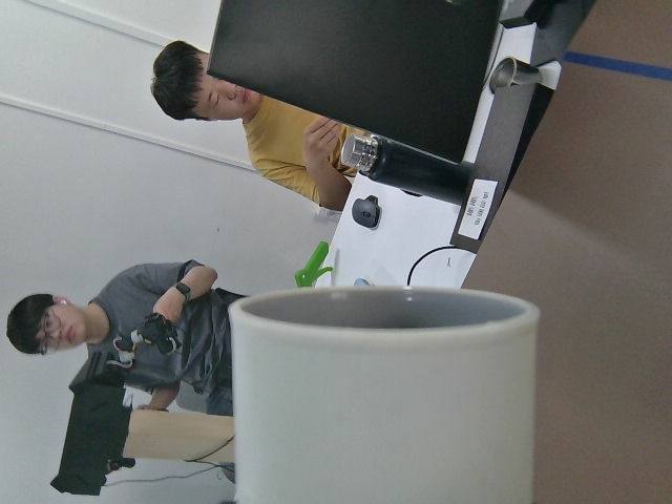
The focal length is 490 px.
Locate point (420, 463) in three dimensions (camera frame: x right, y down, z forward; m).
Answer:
(0.019, 0.049, 0.111)

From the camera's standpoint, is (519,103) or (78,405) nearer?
(519,103)

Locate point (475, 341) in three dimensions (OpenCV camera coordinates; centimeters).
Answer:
(3.2, 2.1, 11.4)

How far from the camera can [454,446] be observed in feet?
0.369

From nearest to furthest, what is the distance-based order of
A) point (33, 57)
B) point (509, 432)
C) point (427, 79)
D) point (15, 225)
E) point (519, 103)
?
point (509, 432), point (427, 79), point (519, 103), point (33, 57), point (15, 225)

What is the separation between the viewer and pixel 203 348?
170.8 centimetres

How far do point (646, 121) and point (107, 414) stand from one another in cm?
132.0

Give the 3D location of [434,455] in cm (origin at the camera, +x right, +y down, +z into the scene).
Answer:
(2.2, 4.7, 11.1)

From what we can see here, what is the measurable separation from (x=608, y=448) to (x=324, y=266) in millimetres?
965

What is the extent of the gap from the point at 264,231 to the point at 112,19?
115.5 cm

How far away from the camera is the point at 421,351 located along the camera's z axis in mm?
110

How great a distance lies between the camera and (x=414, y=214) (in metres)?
0.942

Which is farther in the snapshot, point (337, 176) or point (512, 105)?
point (337, 176)

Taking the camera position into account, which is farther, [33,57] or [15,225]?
[15,225]

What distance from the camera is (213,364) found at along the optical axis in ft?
5.614

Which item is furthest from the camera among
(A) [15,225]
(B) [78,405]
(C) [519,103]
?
(A) [15,225]

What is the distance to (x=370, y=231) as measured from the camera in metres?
1.103

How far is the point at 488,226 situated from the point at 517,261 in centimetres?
11.0

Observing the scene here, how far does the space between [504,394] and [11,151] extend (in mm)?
2497

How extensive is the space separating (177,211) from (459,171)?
191.9 cm

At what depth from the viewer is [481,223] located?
2.107 ft

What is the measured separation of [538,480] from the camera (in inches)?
17.50

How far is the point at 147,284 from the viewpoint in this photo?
1.755 meters
